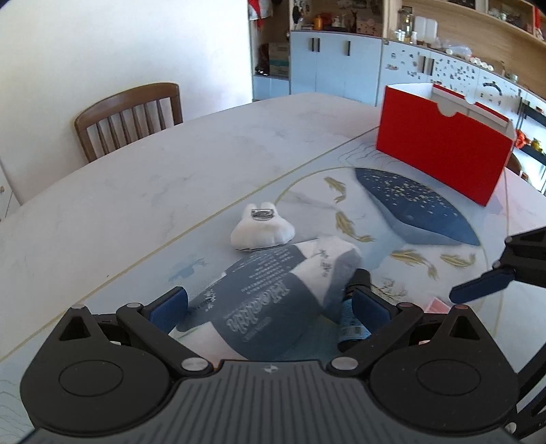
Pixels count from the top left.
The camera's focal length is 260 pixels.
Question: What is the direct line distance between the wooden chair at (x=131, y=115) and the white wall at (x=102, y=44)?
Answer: 35cm.

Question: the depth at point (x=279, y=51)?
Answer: 228cm.

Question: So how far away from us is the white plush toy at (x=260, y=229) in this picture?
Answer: 21cm.

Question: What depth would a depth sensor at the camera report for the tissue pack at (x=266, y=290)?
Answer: 12cm.

